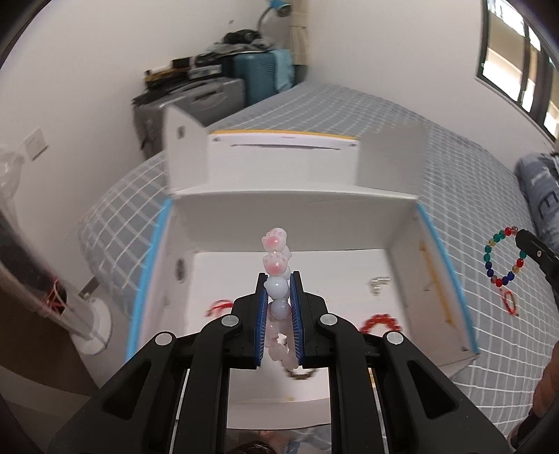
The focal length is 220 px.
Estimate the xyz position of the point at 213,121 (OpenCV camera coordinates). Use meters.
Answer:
(-0.261, -0.439, 0.769)

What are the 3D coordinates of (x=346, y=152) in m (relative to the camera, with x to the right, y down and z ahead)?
(0.160, -0.179, 0.459)

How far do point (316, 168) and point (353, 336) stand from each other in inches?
17.22

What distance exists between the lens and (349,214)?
0.914 ft

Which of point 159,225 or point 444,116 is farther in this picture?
point 444,116

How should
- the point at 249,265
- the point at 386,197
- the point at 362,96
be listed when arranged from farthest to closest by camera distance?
the point at 362,96 > the point at 249,265 > the point at 386,197

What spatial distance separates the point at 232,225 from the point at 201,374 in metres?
0.241

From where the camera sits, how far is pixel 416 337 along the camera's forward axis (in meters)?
0.237

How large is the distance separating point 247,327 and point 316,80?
4.596 feet

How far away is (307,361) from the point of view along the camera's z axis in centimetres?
6.2

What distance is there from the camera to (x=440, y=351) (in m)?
0.181

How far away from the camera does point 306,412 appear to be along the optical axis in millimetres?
186

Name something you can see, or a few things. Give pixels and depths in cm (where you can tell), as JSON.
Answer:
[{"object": "open white box", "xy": [401, 224], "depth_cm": 29.6}, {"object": "pale pink bead bracelet", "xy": [276, 258]}, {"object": "red string bracelet", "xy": [218, 307]}, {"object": "red bead bracelet", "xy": [380, 320]}]

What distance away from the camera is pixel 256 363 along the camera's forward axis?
2.42 inches

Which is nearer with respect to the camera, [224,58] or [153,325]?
[153,325]

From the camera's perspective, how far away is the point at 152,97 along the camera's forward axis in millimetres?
581

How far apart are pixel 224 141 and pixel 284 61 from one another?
840mm

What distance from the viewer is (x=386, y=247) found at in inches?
13.44
